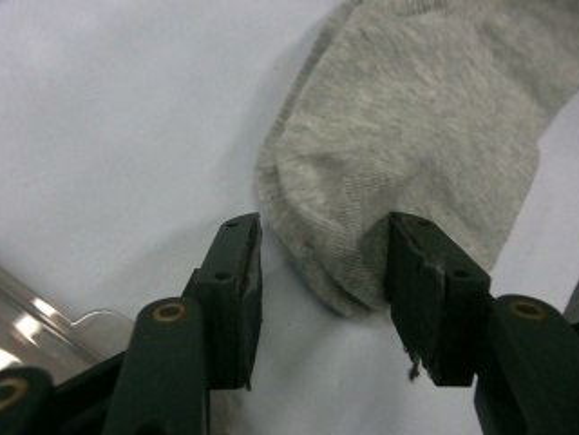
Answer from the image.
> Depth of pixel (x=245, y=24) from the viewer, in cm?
Roughly 12.9 cm.
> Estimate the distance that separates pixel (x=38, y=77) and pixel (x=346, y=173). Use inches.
Roughly 3.6 in.
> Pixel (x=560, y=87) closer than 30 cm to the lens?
Yes.
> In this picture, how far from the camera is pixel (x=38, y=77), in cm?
Roughly 11.1 cm.
